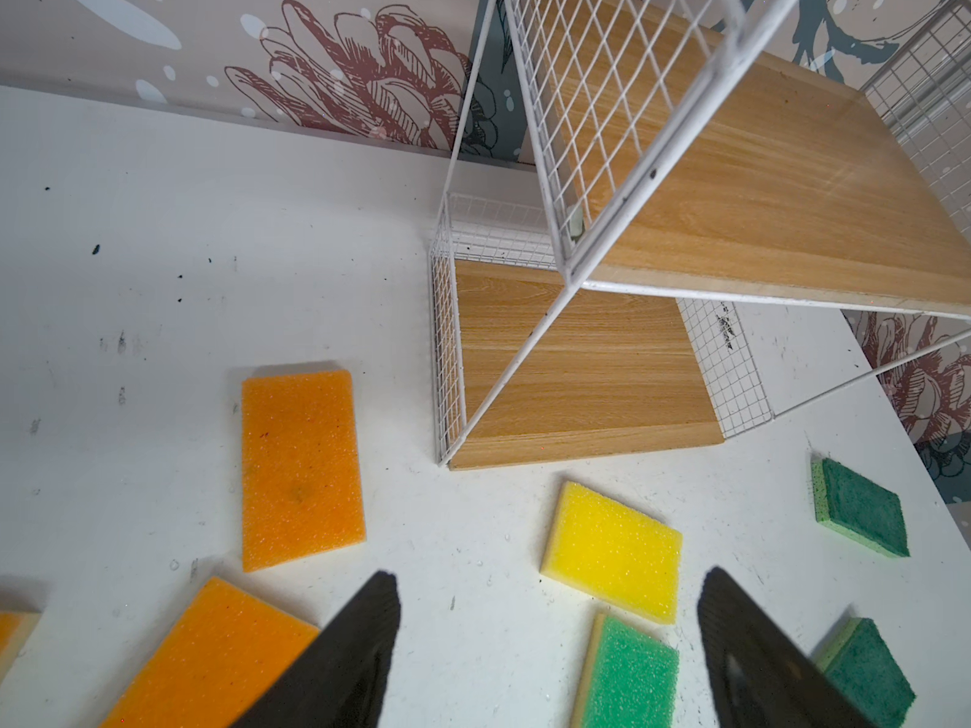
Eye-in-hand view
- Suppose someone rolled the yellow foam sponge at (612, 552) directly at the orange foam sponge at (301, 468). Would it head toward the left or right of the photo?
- left
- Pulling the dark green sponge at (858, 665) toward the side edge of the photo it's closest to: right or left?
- right
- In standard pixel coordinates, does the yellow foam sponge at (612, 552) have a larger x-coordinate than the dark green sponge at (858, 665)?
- no
